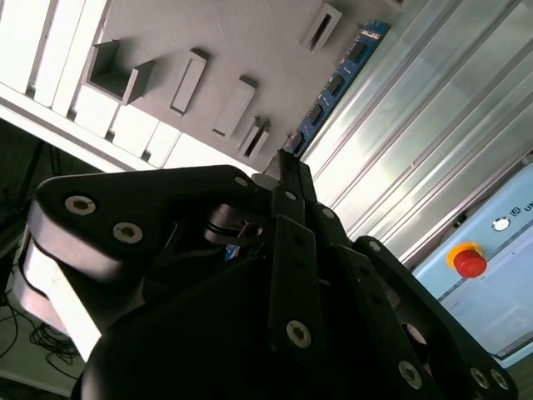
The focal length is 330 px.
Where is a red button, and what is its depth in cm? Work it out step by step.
Location: (470, 262)
Opposite edges: (458, 245), (474, 278)
Apparent size = sqrt((474 - 458)^2 + (278 - 245)^2) = 37 px
Real size ≈ 3.6 cm
Depth = focal length * real size / apparent size = 330 * 3.6 / 37 = 32.1 cm
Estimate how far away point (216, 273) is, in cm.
7.8
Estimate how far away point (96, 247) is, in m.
0.07
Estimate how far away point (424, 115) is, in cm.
31.3
